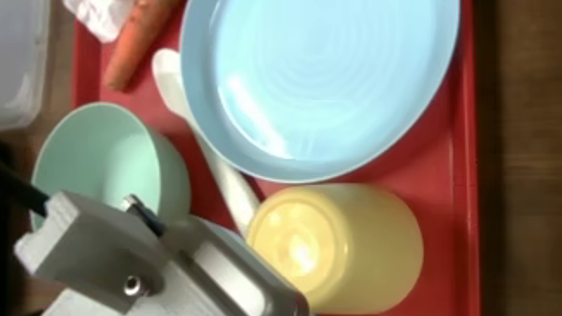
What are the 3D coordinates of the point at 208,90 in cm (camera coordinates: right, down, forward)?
(-4.8, -4.5, 38.5)

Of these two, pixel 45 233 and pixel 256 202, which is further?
pixel 256 202

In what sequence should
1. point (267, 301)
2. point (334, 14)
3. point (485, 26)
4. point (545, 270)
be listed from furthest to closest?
point (334, 14) → point (485, 26) → point (545, 270) → point (267, 301)

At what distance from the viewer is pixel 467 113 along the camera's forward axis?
29.0 centimetres

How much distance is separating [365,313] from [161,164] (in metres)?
0.158

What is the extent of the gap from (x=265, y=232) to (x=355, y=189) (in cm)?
5.0

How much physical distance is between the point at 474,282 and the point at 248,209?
147mm

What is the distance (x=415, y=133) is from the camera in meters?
0.318

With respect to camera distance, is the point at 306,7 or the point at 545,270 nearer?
the point at 545,270

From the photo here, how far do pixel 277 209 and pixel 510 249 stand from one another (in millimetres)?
127

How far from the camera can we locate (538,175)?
0.927 feet

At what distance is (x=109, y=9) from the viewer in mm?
411

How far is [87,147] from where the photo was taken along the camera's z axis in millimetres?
413

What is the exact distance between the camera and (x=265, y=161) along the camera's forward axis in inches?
14.00

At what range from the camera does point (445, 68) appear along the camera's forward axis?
29.4 centimetres

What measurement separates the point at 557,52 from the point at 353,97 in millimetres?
114

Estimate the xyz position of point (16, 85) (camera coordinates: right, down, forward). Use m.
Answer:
(-0.215, -0.058, 0.477)

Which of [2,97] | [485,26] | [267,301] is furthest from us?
[2,97]

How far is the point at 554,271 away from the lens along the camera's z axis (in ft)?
0.891

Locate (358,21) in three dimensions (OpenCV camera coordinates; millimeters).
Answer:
(48, -82, 344)

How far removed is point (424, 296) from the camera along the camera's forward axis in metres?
0.300

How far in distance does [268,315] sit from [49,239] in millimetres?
54

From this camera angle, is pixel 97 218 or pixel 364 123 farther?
pixel 364 123
